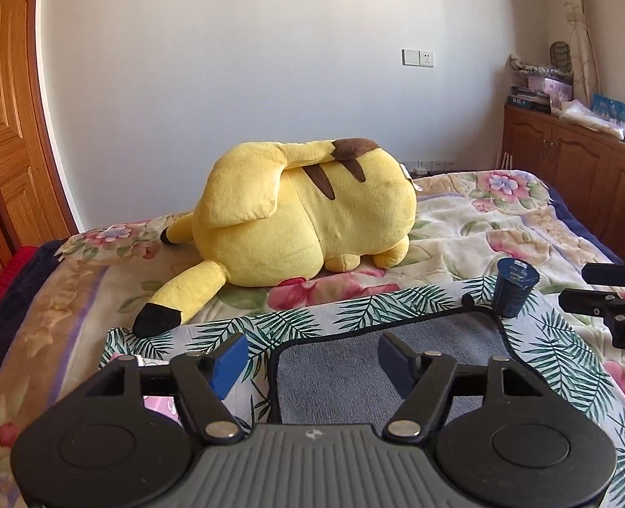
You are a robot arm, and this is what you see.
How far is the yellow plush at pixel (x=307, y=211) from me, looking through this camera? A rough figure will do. 0.48 meters, roughly.
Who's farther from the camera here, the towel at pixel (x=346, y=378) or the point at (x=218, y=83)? The point at (x=218, y=83), I'd say.
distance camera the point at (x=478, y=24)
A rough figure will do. I'd estimate 1.13 meters.
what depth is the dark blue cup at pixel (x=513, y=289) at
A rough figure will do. 0.34 meters.
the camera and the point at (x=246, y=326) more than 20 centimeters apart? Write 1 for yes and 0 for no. 1
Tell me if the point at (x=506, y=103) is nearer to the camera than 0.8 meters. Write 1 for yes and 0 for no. 0
